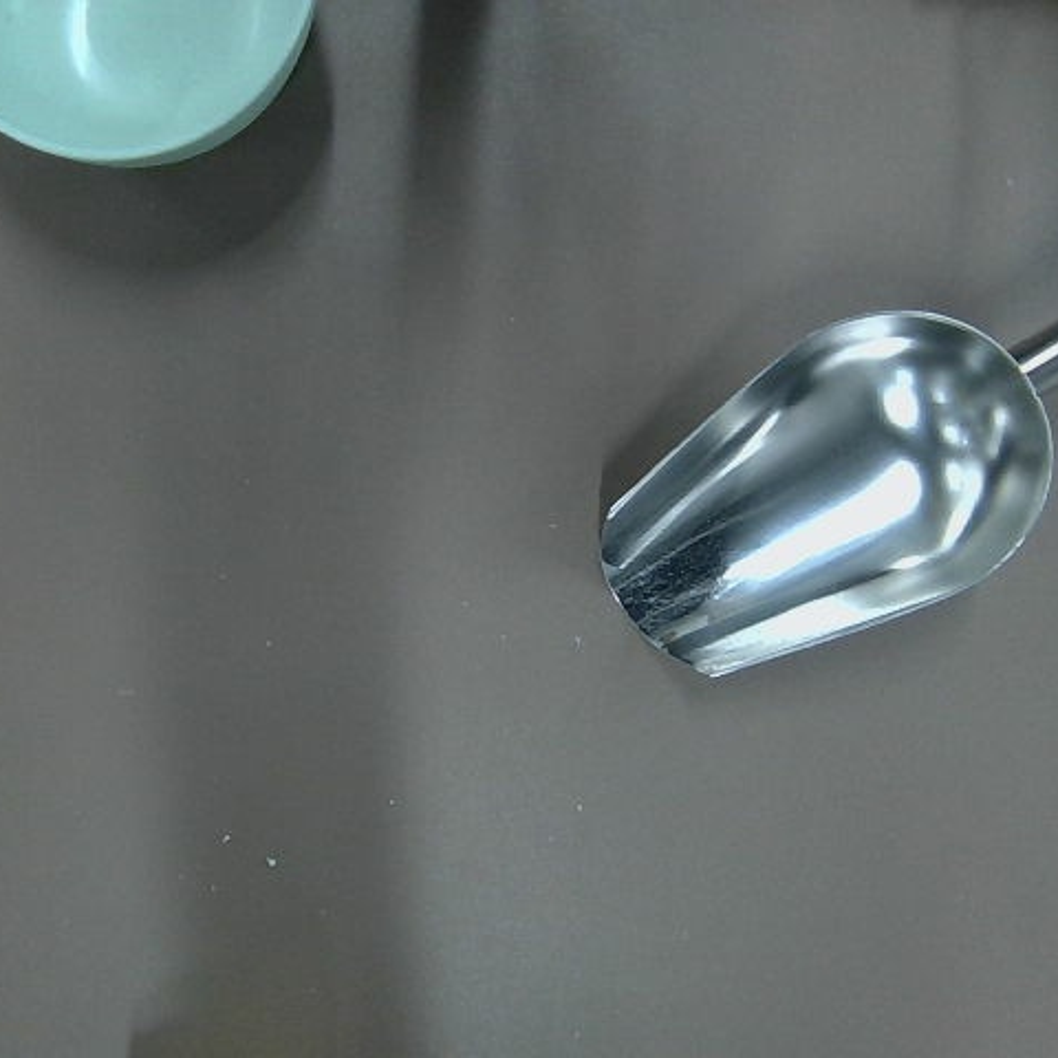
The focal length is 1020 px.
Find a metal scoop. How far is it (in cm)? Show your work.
Pixel: (871, 474)
Edge pixels: (838, 325), (942, 596)
Size in the image = √((942 − 838)² + (596 − 325)²) = 290 px
Physical size ≈ 9.7 cm
Distance from the camera = focal length × physical size ÷ size in the image = 1020 × 9.7 ÷ 290 = 34.1 cm
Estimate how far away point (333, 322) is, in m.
0.38
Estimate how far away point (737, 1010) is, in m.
0.38
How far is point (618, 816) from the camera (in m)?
0.38
